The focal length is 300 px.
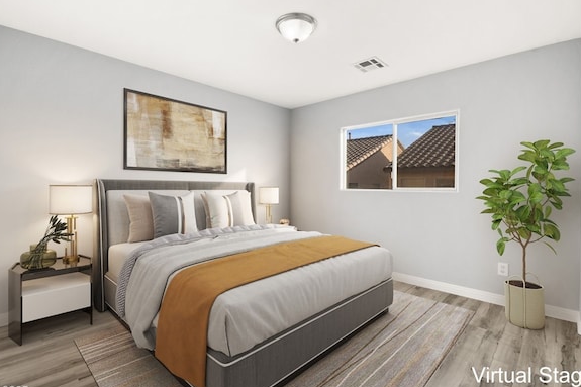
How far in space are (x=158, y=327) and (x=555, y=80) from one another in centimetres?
399

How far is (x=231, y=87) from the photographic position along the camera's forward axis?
420 cm

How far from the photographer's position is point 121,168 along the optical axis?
335cm

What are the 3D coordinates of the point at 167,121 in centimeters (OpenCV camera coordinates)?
(-151, -88, 368)

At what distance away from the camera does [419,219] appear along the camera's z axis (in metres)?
3.76

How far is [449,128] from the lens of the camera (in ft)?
11.9

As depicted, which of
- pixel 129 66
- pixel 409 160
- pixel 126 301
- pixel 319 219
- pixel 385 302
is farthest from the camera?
pixel 319 219

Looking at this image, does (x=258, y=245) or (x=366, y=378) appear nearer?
(x=366, y=378)

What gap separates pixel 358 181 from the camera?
453 centimetres

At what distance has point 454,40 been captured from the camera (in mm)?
2783

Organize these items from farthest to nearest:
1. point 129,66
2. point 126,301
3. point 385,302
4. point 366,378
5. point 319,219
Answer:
point 319,219
point 129,66
point 385,302
point 126,301
point 366,378

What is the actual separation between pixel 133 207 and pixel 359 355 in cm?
250

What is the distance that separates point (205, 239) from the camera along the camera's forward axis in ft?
9.46

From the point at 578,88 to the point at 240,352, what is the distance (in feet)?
11.8

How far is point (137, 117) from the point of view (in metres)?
3.44

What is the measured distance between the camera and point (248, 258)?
2.26 m

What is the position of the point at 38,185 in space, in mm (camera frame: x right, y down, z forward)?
(-2345, -77, 2823)

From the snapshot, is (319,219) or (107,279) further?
(319,219)

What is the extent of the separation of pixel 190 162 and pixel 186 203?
33.1 inches

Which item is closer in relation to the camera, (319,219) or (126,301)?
(126,301)

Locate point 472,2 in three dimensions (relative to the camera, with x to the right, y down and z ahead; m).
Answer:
(1.37, -1.44, 2.20)

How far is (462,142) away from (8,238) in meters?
4.63

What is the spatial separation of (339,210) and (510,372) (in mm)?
2873
